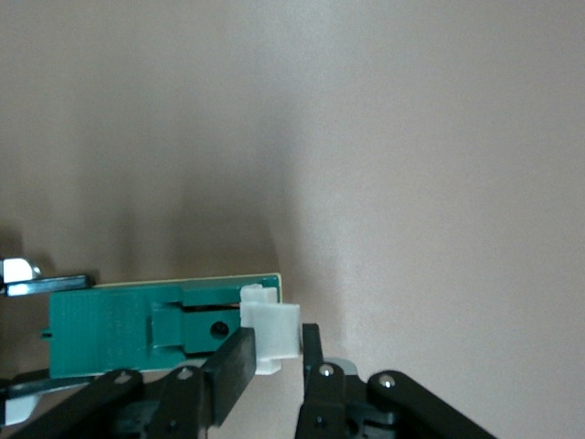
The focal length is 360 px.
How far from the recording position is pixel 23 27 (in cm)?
21.8

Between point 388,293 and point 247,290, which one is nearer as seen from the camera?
point 247,290

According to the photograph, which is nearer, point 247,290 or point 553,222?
point 247,290

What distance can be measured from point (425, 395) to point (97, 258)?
0.627 ft

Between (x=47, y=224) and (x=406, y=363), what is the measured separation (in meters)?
0.232

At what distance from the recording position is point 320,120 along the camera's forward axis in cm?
22.3

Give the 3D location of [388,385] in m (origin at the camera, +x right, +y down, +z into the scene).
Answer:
(0.029, 0.050, 0.107)

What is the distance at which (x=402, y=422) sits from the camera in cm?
9.8

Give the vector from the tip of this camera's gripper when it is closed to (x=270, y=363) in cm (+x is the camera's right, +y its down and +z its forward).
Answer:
(0.0, 0.4, -0.7)

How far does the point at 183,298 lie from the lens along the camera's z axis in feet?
0.556

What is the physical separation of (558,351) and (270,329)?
0.191 metres

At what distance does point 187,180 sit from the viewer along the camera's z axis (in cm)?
21.6

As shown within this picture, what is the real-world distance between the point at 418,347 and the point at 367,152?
0.124m

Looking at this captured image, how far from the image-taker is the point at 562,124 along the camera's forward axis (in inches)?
9.13

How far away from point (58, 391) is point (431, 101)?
0.943 ft

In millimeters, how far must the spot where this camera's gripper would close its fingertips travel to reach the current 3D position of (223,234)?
79

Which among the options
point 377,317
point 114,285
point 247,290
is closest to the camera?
point 247,290

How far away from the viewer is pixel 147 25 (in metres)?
0.222

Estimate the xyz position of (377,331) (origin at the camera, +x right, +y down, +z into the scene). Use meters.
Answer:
(0.050, 0.067, 0.215)

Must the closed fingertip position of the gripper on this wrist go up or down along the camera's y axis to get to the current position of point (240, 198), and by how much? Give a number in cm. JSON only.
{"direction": "up", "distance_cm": 7.3}

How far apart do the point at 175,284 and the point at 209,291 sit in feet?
0.087

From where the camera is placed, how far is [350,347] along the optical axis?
0.213 meters

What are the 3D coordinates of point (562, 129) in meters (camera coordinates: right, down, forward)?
(0.177, -0.061, 0.232)

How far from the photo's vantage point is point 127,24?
0.222m

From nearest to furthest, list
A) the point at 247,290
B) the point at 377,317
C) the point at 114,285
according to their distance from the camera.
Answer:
the point at 247,290
the point at 114,285
the point at 377,317

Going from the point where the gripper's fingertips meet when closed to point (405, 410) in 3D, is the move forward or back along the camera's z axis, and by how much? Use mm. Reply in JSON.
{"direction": "back", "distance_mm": 67}

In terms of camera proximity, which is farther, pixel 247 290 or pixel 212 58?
pixel 212 58
